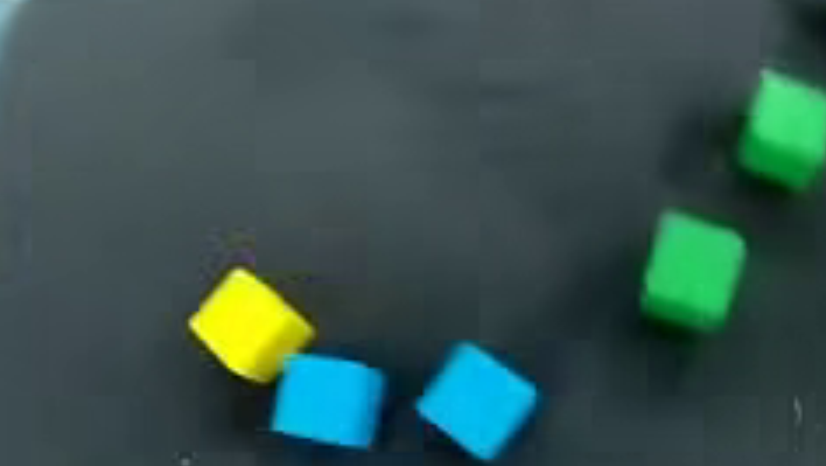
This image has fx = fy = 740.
<question>In a mirrored copy of this image, which would be further right, the green cube seen at 691,282 or the yellow cube seen at 246,324?</question>
<answer>the yellow cube</answer>
<question>Would turning the camera to the left make the yellow cube seen at 246,324 drift toward the edge of the frame?</question>
<answer>no</answer>
<question>A horizontal scan of the image sees the blue cube seen at 481,401 before the green cube seen at 691,282. At which edge, right or left, does the scan finish?</question>
<answer>right</answer>
<question>Ranking the objects by how close they appear to the image's bottom edge, closest first, does the green cube seen at 691,282 rank above the blue cube seen at 481,401?</question>
<answer>no</answer>
